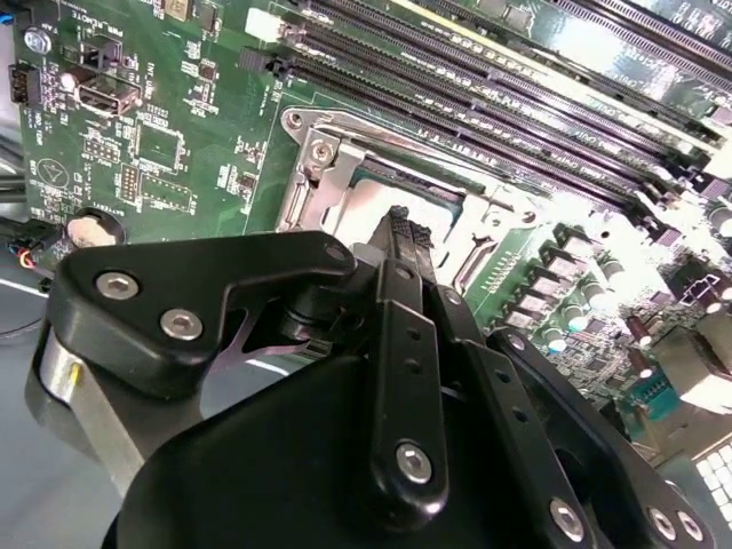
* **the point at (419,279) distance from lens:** 12.0 cm
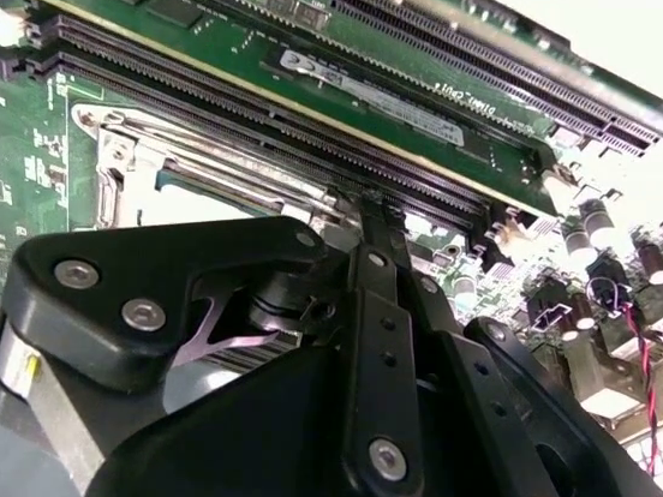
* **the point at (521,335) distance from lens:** 18.8 cm
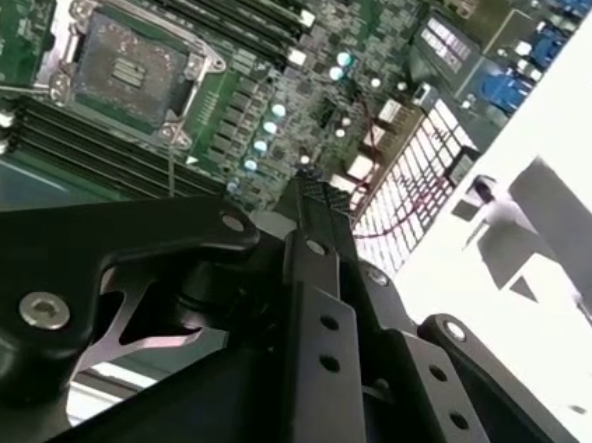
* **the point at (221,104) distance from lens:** 34.9 cm
